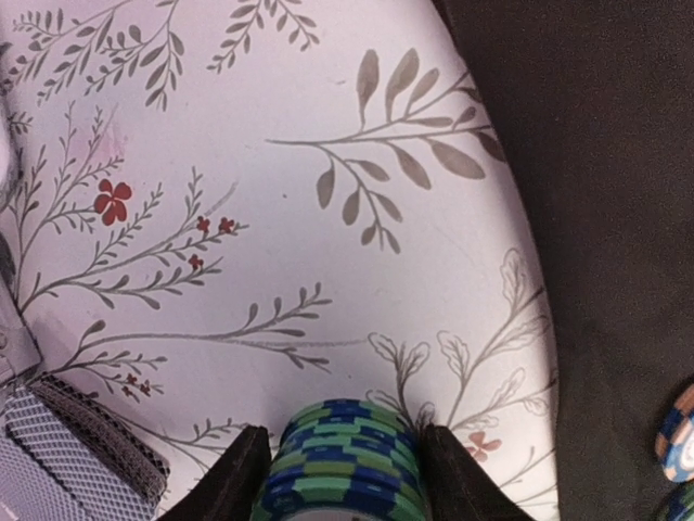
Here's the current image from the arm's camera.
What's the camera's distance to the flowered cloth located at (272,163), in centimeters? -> About 8.4 centimeters
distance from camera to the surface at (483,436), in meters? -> About 0.092 meters
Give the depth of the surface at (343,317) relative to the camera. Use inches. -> About 3.5 inches
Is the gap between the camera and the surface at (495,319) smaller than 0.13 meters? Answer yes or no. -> Yes
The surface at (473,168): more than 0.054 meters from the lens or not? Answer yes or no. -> Yes
